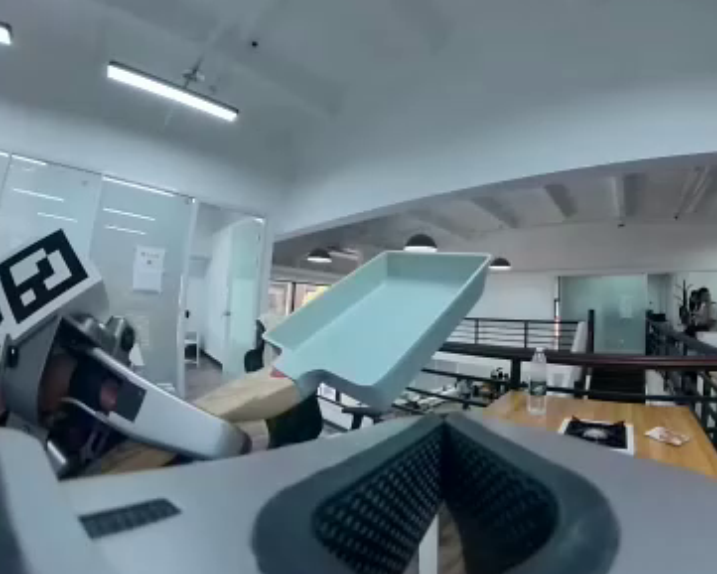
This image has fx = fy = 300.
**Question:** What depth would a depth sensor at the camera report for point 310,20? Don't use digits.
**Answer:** two hundred seventeen centimetres

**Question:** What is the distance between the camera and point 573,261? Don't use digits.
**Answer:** five hundred forty centimetres

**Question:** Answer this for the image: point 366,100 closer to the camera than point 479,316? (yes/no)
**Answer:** yes

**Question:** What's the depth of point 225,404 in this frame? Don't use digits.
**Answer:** twenty centimetres

